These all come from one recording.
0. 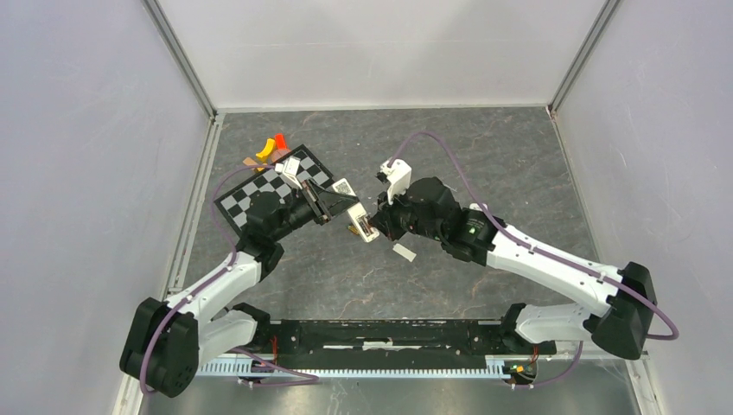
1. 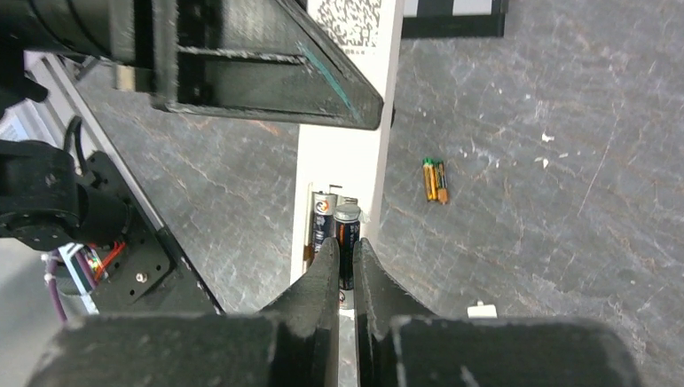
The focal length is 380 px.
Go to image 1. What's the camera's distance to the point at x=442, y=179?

About 14in.

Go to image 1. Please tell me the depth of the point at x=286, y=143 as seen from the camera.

About 17in.

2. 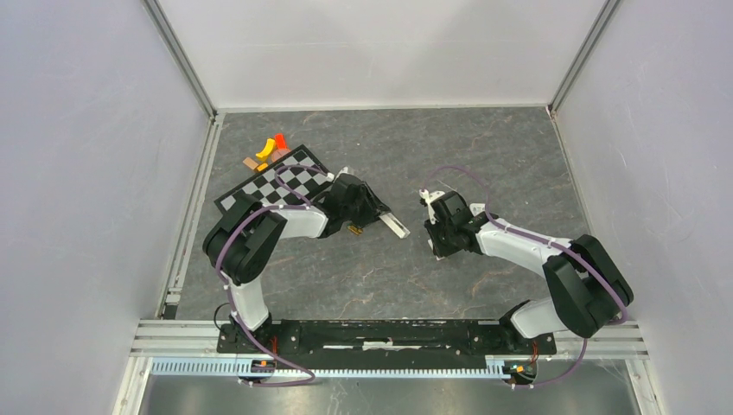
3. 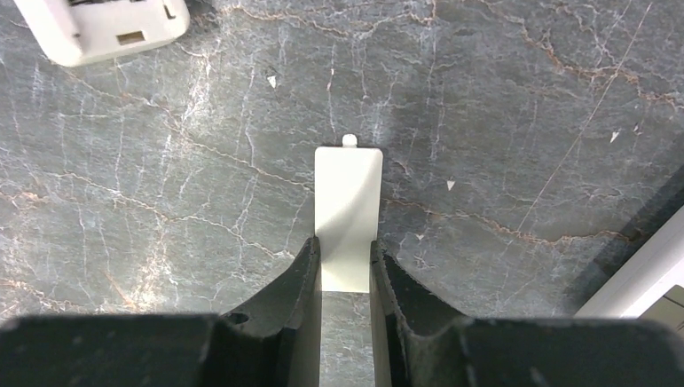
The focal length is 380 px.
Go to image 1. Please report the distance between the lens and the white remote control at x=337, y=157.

About 6in.

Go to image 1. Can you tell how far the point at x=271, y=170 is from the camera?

About 17in.

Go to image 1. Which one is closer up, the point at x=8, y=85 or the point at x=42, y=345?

The point at x=8, y=85.

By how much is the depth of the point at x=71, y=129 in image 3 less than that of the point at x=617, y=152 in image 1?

8in.

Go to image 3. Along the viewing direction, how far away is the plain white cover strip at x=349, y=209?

About 6in.

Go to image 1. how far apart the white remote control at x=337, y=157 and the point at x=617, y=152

About 12in.

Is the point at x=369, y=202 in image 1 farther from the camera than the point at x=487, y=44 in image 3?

Yes.

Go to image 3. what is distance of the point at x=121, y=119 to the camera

About 5in.

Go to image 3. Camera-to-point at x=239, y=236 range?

About 6in.

